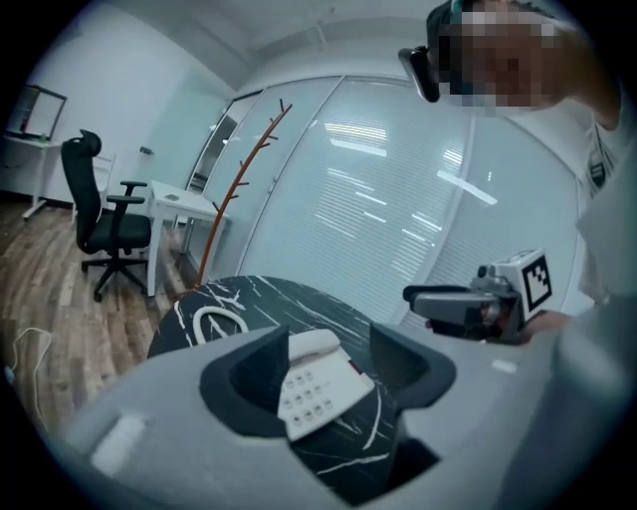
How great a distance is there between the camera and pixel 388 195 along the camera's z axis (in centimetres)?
74.6

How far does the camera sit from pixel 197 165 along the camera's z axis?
177.6 cm

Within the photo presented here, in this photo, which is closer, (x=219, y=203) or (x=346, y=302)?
(x=346, y=302)

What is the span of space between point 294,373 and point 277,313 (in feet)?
0.774

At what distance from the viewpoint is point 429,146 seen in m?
0.663

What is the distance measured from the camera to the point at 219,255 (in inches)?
47.85

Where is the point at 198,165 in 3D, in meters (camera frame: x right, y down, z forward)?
(-2.038, -1.456, 1.862)

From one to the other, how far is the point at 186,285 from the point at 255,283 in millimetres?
1167

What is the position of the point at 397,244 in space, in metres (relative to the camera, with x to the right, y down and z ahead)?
(0.386, -0.047, 0.720)

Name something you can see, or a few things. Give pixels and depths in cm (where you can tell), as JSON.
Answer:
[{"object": "coat stand", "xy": [239, 183], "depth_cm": 88.0}, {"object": "telephone", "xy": [314, 383], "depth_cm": 21.5}, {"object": "office chair", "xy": [103, 219]}, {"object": "white desk", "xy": [181, 208]}]

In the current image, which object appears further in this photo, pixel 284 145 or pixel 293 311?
pixel 284 145

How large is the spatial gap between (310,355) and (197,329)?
9.01 inches

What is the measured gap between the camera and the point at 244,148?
1.214 metres

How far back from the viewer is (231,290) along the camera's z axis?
42.3cm

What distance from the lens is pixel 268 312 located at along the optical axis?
42.3 centimetres

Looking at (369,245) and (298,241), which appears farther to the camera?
(298,241)

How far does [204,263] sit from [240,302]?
0.752 meters

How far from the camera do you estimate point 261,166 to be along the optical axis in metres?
1.091
